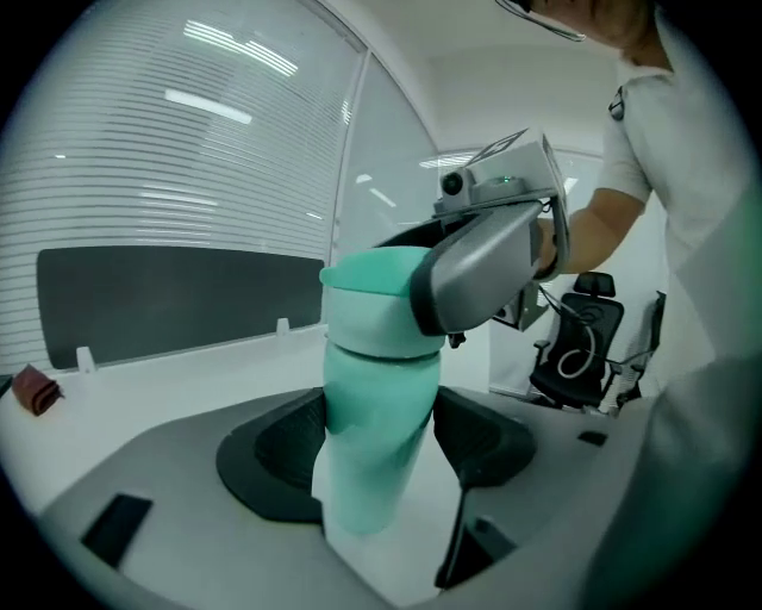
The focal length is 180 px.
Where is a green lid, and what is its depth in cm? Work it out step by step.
Position in the image: (379, 269)
Opposite edges: (375, 249), (375, 292)
Apparent span = 292 - 249 = 43 px
Physical span ~ 1.6 cm
Distance from the camera = focal length * physical span / apparent span = 180 * 1.6 / 43 = 6.7 cm
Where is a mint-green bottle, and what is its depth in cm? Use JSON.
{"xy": [382, 367], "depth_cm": 6.5}
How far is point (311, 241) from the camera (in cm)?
60.7
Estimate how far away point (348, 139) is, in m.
0.626
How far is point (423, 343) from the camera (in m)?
0.066
